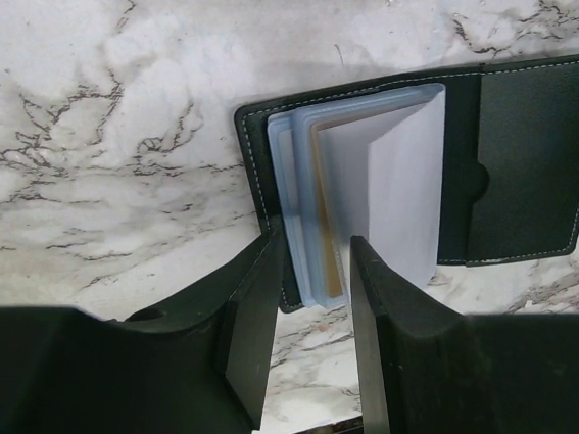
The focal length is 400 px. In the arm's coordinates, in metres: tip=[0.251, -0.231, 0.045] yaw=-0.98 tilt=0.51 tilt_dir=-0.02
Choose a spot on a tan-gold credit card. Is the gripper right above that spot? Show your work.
Tan-gold credit card: pixel (325, 241)
Spot straight below the gripper: (300, 221)
Error right in the picture ≈ 0.010 m
Error up in the picture ≈ -0.010 m
Picture right, in the arm's axes = (cos(yaw), sin(yaw)) = (cos(-0.98), sin(-0.98)) = (0.557, -0.830)
Picture up, in the arm's axes = (-sin(yaw), cos(yaw)) = (0.830, 0.557)
Move = error right * picture right + error up * picture up = 0.010 * (0.557, -0.830) + (-0.010) * (0.830, 0.557) = (-0.003, -0.014) m
Target = tip + move = (0.251, -0.231) + (-0.003, -0.014) = (0.248, -0.245) m
Length of the move = sqrt((-0.003)^2 + (-0.014)^2) = 0.014 m
Lined up (within 0.02 m)? 0.014 < 0.02, so yes
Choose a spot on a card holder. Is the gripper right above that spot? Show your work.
Card holder: pixel (531, 149)
Spot straight below the gripper: (300, 221)
Error right in the picture ≈ 0.105 m
Error up in the picture ≈ 0.022 m
Picture right, in the arm's axes = (cos(yaw), sin(yaw)) = (cos(-0.98), sin(-0.98)) = (0.557, -0.830)
Picture up, in the arm's axes = (-sin(yaw), cos(yaw)) = (0.830, 0.557)
Move = error right * picture right + error up * picture up = 0.105 * (0.557, -0.830) + 0.022 * (0.830, 0.557) = (0.077, -0.075) m
Target = tip + move = (0.251, -0.231) + (0.077, -0.075) = (0.328, -0.306) m
Length of the move = sqrt(0.077^2 + (-0.075)^2) = 0.107 m
Lined up (within 0.02 m)? 0.107 >= 0.02, so no
